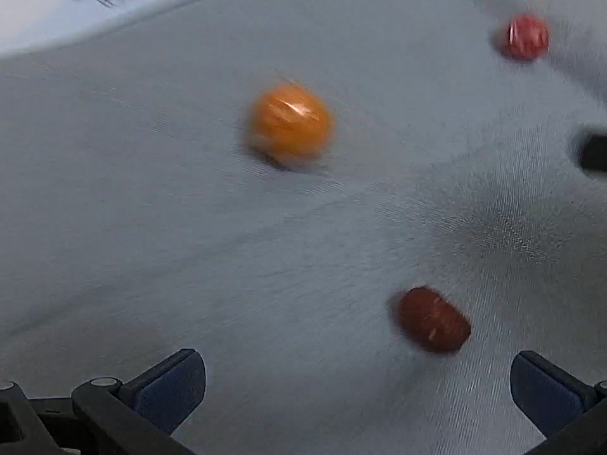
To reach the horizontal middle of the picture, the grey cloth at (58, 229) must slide right.
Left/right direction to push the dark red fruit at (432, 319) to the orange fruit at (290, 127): left.
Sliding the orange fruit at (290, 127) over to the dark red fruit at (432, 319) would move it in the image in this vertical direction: down.
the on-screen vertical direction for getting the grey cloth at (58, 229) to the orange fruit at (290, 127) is up
